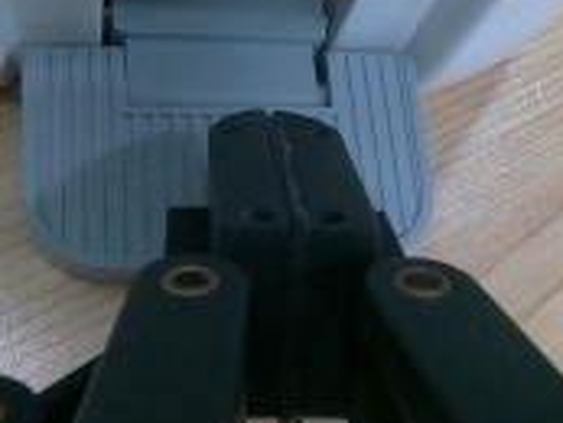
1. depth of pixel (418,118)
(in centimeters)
12.6 centimeters.
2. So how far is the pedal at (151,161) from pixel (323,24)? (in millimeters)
42 millimeters.
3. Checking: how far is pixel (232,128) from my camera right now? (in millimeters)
99 millimeters.
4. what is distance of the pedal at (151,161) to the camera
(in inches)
4.2 inches.
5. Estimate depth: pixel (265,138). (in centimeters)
9.8 centimeters.
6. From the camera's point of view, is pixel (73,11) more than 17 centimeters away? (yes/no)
No.
